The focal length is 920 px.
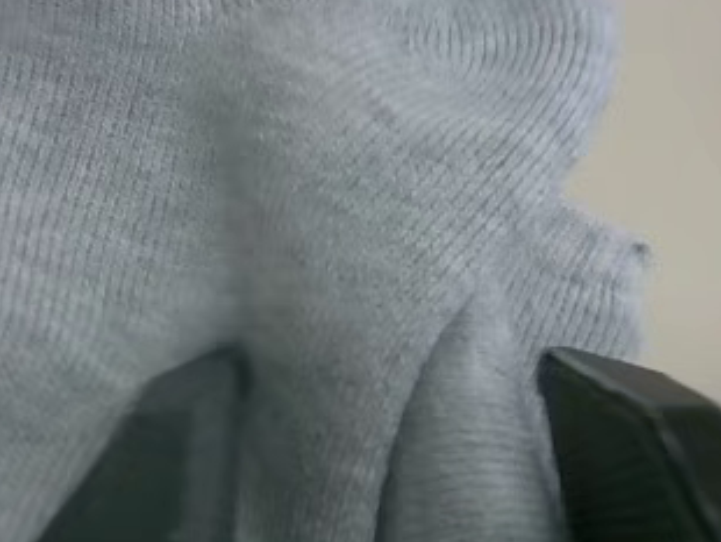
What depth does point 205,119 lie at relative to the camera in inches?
3.97

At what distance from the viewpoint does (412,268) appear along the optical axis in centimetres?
9.2

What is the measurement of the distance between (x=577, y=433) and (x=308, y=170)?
38 mm

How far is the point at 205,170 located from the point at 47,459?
0.114 feet

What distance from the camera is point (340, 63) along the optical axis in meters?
0.102

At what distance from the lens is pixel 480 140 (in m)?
0.102

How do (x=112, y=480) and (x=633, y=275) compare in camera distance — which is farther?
(x=633, y=275)

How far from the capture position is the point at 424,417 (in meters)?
0.088

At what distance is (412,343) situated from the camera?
89 mm

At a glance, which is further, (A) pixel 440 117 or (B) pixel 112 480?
(A) pixel 440 117

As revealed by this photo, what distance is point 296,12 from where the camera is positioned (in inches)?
4.13

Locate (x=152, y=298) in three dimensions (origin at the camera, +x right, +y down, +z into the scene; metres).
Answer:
(-0.022, 0.003, 0.094)

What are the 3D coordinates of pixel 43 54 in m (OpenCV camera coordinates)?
(-0.035, -0.024, 0.098)

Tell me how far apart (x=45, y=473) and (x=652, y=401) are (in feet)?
0.180

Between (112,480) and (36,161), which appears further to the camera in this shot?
(36,161)

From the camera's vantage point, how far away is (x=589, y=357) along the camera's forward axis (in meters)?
0.093

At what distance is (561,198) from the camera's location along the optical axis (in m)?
0.108

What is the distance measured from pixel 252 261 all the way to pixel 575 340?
3.6 cm

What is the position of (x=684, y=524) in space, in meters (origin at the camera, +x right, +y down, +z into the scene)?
(0.023, 0.018, 0.067)

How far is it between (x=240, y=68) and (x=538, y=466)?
5.3 cm

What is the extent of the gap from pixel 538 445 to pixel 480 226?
23 millimetres
